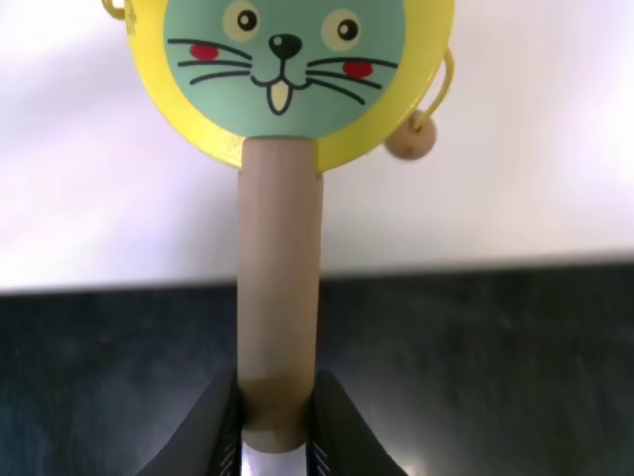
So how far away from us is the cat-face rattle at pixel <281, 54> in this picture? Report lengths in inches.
2.8 in
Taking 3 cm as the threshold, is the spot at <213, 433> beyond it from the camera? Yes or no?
yes
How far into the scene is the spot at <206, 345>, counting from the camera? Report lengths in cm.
21.8 cm
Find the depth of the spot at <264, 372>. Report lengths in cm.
8.1 cm
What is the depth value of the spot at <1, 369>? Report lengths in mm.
211 mm
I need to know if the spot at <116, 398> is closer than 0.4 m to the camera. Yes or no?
yes
